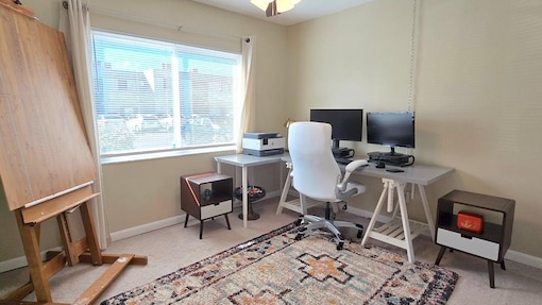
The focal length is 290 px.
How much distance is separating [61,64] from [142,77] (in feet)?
2.56

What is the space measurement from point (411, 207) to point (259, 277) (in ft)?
6.02

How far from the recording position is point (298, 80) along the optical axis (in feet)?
13.0

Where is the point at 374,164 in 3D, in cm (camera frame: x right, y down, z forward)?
(96, 11, 280)

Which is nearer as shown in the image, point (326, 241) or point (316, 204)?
point (326, 241)

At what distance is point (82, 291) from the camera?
6.14ft

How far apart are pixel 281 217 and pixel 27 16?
2880 millimetres

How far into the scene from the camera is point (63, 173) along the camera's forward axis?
1827 millimetres

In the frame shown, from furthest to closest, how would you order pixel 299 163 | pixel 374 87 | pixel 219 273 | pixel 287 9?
pixel 374 87 > pixel 299 163 > pixel 219 273 > pixel 287 9

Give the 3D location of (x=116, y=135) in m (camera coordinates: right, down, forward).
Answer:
(-1.49, -0.16, 2.63)

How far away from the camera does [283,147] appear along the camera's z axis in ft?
11.5

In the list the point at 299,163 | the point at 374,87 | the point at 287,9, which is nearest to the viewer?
the point at 287,9

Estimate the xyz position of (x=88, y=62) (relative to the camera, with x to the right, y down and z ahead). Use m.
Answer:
(-1.51, -0.75, 2.24)

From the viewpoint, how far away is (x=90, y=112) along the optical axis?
2259 mm

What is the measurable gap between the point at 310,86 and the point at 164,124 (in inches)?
76.6

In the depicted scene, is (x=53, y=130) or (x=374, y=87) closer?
(x=53, y=130)

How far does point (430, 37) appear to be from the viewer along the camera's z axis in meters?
2.82

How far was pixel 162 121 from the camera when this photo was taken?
2.97 m

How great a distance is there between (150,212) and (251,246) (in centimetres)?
110

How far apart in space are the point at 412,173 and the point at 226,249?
5.61 ft

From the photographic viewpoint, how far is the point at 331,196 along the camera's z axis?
258 cm

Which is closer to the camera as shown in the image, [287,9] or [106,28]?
[287,9]

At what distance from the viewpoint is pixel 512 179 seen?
251 cm
